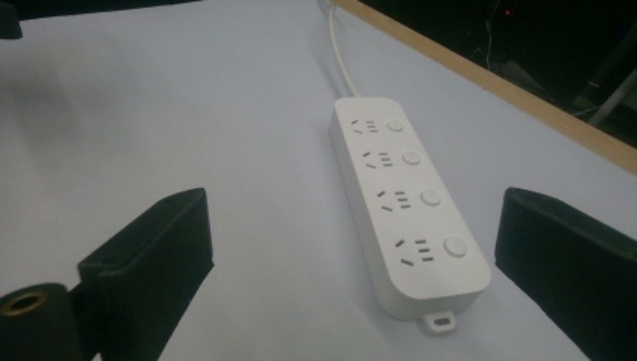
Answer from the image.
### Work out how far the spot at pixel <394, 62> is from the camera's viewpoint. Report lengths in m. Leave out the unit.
0.446

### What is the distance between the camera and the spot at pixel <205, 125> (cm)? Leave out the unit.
31.3

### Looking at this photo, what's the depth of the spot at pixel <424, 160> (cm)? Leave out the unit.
26.7

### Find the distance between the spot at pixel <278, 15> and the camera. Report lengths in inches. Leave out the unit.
20.2

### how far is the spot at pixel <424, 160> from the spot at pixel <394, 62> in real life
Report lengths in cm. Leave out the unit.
23.1

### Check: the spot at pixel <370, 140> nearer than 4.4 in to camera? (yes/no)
No

